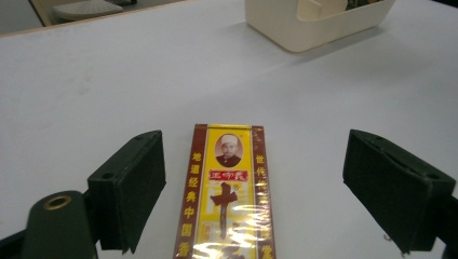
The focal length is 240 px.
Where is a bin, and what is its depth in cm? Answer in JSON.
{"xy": [318, 25], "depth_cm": 29.2}
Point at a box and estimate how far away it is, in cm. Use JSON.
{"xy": [227, 205], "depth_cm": 15.2}
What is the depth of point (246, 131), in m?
0.196
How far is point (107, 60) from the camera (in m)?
0.300
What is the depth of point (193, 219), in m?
0.145
